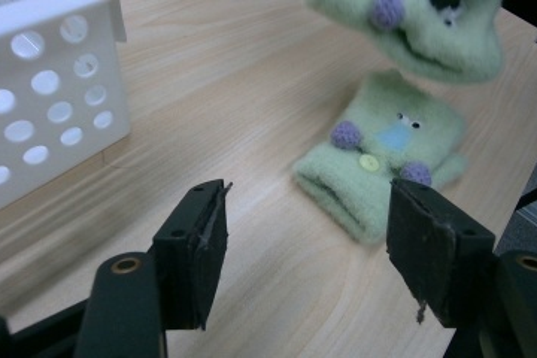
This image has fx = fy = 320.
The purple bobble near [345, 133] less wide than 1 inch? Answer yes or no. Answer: Yes.
